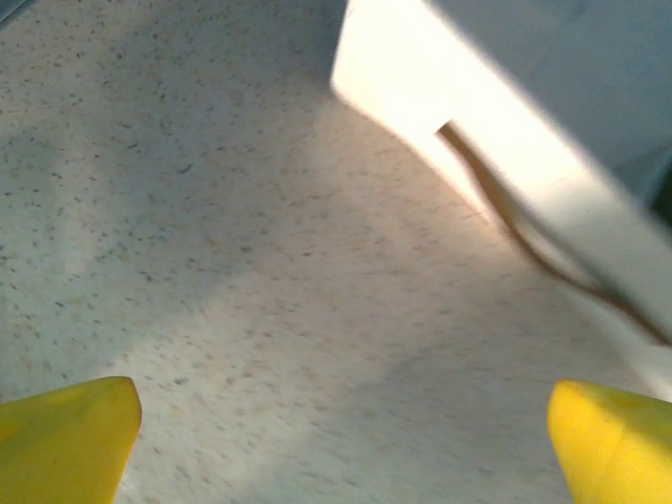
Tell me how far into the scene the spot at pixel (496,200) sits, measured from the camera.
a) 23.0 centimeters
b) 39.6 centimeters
a
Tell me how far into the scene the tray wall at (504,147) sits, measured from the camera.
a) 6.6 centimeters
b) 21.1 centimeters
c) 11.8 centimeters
b
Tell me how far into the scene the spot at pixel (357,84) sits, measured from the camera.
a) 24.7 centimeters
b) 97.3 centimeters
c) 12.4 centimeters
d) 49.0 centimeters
a
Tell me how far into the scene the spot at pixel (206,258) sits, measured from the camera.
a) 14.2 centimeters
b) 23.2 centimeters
b
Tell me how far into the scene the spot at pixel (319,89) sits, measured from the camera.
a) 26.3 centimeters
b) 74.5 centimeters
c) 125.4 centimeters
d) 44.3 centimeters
a
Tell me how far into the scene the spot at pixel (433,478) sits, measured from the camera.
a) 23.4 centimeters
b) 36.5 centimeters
a
